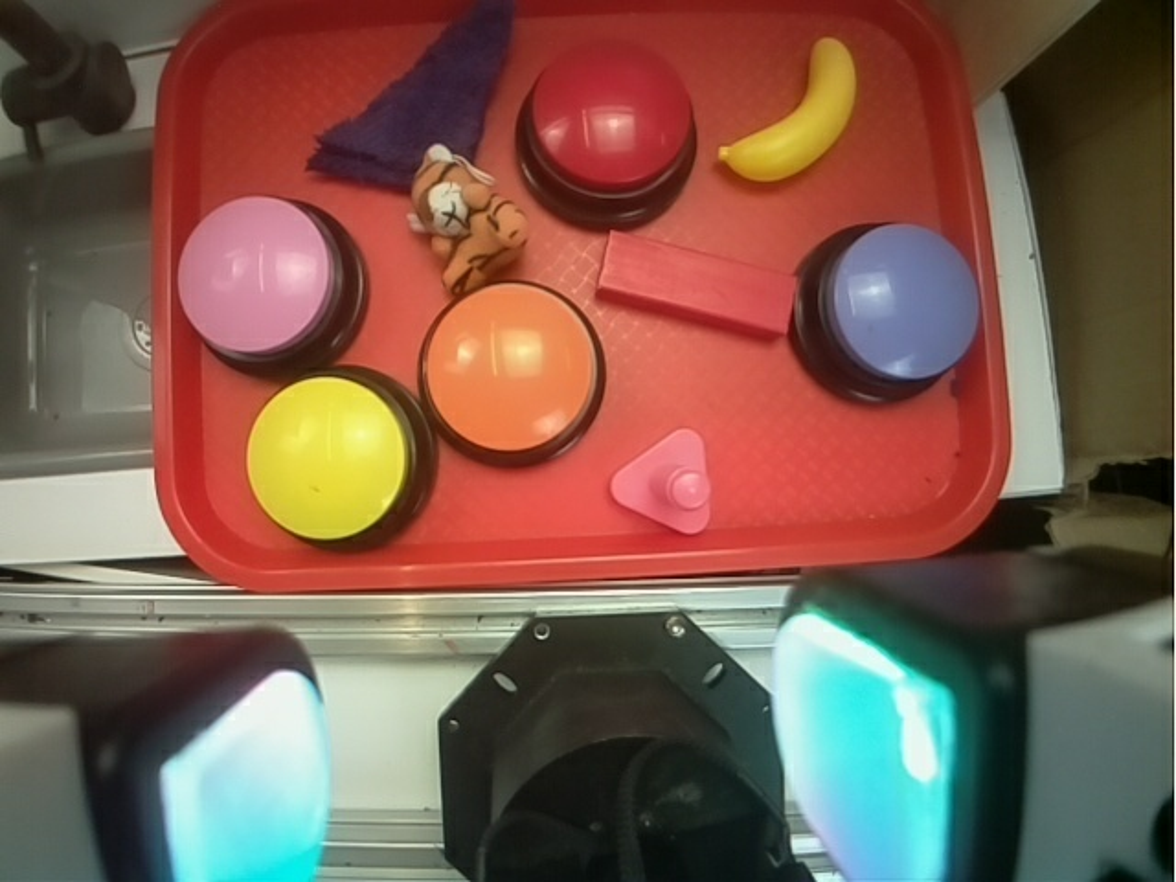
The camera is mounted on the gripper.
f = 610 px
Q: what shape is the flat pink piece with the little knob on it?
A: it's a triangle with rounded corners.
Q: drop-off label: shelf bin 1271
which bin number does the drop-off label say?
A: the label says bin 1271.
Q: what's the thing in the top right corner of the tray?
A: a yellow toy banana
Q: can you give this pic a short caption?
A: colorful buttons and toys on a red tray
